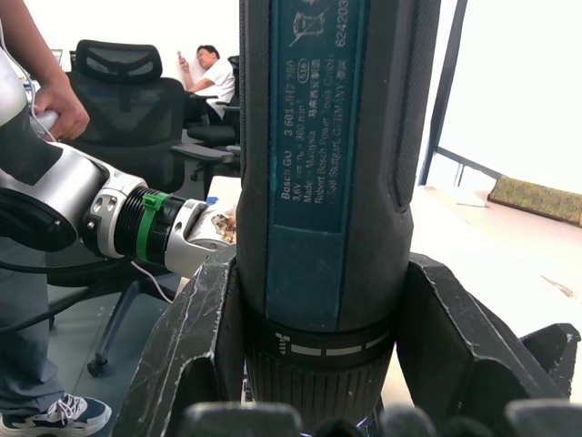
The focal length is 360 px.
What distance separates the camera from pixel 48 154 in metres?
0.23

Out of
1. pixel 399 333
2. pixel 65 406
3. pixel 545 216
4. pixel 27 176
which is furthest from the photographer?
pixel 65 406

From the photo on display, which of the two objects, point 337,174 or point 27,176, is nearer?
point 337,174

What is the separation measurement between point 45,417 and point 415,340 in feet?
3.62

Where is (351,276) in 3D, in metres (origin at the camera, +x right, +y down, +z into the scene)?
(0.011, 0.010, 0.066)

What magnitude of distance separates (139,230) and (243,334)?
0.648 ft

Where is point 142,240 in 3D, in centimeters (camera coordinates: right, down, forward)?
(-10.5, 1.5, 25.5)

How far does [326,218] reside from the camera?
0.06 meters

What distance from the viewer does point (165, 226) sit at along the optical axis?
0.827ft

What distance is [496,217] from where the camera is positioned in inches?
22.07

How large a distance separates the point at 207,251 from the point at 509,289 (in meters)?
0.30

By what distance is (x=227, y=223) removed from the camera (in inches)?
9.88

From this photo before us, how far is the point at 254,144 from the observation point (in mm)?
63

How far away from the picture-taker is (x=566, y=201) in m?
0.57

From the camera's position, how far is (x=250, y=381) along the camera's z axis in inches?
3.69

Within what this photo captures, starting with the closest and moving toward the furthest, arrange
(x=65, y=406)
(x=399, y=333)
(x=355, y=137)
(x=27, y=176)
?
(x=355, y=137)
(x=399, y=333)
(x=27, y=176)
(x=65, y=406)

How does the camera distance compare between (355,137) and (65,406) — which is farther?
(65,406)

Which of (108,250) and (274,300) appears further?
(108,250)

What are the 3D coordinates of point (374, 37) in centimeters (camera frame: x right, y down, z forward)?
(1.3, -2.8, 5.5)

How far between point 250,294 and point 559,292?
15.86 inches

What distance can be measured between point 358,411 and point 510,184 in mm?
661

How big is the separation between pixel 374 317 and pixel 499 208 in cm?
63.0

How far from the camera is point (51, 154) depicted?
0.23 m
